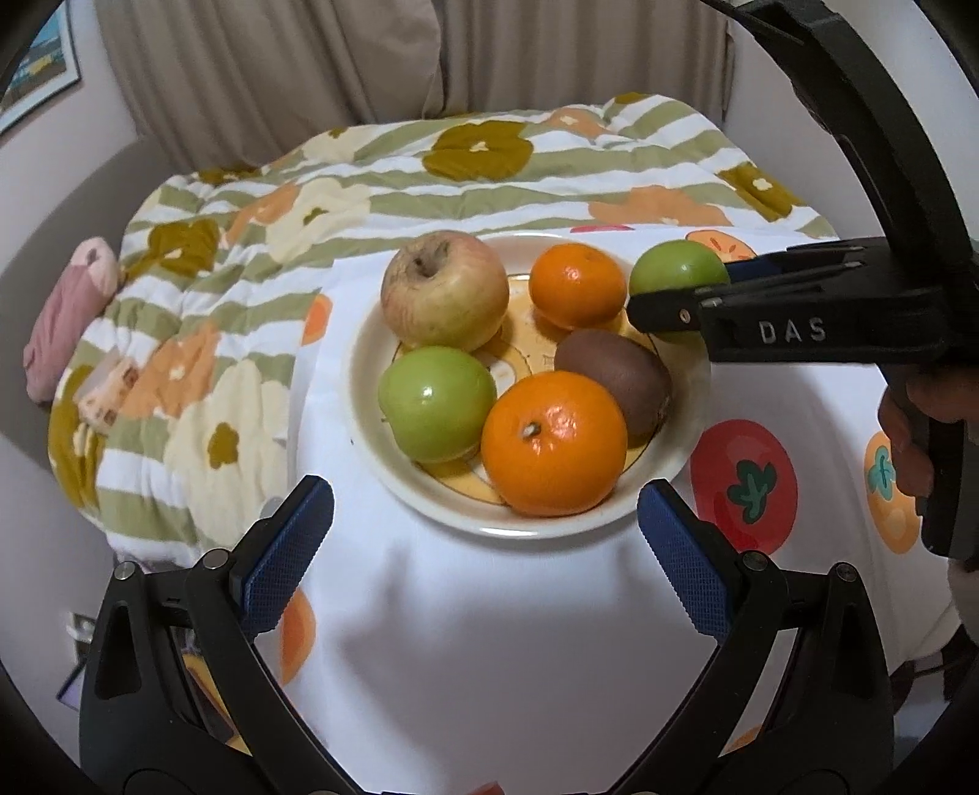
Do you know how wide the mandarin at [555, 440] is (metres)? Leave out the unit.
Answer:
0.059
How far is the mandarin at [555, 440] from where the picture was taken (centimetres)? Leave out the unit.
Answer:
13.3
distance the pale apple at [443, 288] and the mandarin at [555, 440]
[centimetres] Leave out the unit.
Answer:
9.2
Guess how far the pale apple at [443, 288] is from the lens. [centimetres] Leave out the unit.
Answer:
17.9
